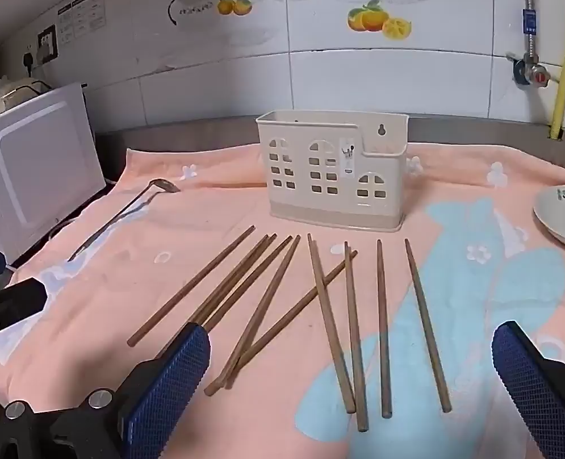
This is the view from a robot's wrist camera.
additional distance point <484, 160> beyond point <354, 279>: 112 millimeters
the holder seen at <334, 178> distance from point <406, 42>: 258 millimeters
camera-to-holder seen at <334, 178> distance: 432 millimeters
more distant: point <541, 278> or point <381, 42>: point <381, 42>
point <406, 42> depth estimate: 462 millimeters
